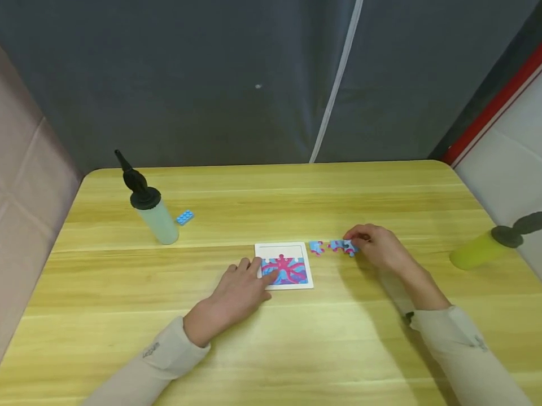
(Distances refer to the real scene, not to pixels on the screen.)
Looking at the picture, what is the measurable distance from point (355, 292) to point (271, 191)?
304 millimetres

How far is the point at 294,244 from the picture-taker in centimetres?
57.4

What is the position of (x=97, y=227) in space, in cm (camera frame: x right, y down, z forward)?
(-38.8, 6.2, 55.8)

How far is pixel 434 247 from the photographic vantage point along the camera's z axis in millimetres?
599

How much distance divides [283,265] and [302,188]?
0.225 metres

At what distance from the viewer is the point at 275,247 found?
565mm

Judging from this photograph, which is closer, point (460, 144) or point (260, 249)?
point (260, 249)

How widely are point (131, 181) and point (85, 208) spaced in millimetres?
303

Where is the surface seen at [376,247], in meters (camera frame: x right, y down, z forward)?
(0.185, 0.088, 0.483)

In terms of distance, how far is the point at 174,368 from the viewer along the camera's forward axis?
33.6 centimetres

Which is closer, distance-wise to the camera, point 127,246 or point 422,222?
point 127,246

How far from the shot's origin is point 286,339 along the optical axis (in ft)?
1.498

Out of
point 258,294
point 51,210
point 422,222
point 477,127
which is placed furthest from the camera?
point 477,127

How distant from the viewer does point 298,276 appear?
52.9cm

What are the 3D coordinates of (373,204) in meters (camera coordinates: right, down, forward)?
(0.244, 0.004, 0.652)

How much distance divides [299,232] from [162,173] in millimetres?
391

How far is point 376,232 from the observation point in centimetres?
49.6

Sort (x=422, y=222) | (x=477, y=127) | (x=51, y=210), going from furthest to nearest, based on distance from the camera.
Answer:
1. (x=477, y=127)
2. (x=422, y=222)
3. (x=51, y=210)

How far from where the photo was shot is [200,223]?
0.589 m

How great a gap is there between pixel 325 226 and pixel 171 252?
0.343 meters

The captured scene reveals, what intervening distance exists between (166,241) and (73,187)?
1.048 feet

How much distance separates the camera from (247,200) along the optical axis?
2.062 feet

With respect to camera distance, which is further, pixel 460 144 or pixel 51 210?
pixel 460 144
